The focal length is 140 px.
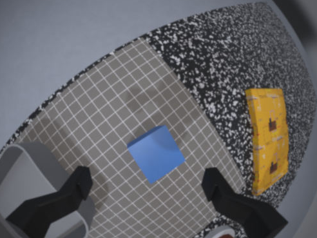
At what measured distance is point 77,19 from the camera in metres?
0.809

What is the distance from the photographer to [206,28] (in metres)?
0.265

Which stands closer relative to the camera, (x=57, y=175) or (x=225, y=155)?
(x=57, y=175)

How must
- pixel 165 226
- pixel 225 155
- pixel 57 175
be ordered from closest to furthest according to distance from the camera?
pixel 57 175, pixel 165 226, pixel 225 155

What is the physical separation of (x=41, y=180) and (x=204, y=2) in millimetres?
1815

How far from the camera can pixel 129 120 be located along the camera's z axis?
0.687 feet

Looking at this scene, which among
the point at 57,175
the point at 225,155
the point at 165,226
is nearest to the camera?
the point at 57,175

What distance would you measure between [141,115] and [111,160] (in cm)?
8.1

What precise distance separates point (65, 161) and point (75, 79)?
130 millimetres

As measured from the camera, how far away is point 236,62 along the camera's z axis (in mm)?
276

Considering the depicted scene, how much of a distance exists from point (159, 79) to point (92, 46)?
34.29 inches

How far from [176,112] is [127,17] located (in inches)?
42.11

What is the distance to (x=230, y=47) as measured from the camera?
276 millimetres

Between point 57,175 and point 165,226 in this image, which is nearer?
point 57,175

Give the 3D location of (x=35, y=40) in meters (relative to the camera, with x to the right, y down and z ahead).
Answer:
(-0.969, -0.648, 0.711)

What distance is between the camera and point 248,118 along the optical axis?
268mm

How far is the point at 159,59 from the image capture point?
229 mm

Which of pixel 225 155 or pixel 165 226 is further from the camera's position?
pixel 225 155

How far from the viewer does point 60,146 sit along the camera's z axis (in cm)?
18.0

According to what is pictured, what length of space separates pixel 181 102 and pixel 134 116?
8.1cm

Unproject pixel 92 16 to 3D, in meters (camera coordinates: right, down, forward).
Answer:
(-0.503, -0.823, 0.840)

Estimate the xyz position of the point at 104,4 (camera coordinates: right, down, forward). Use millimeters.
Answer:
(-428, -972, 871)

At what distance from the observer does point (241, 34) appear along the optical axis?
0.296 meters
